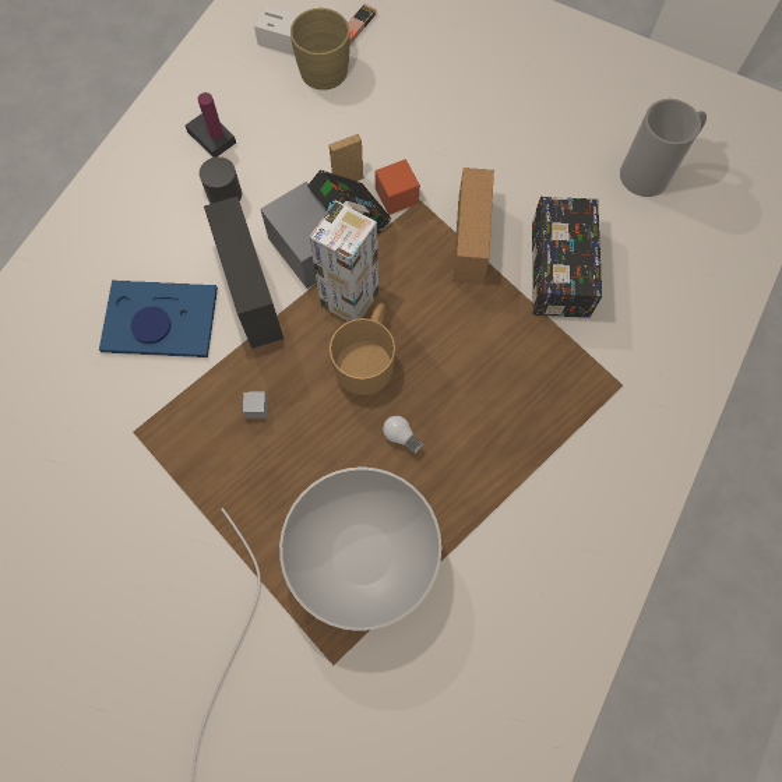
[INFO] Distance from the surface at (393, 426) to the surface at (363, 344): 12.5 cm
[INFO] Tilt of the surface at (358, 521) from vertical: 80°
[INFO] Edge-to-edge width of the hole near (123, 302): 1.8 cm
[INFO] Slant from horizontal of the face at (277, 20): 3°
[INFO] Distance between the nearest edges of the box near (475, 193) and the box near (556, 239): 6.1 cm
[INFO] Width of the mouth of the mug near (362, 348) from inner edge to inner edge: 7.3 cm
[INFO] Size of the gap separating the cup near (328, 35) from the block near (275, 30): 1.0 cm
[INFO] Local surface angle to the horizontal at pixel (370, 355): 0°
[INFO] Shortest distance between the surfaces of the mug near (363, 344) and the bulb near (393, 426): 4.0 cm
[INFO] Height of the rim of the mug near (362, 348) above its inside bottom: 5.9 cm
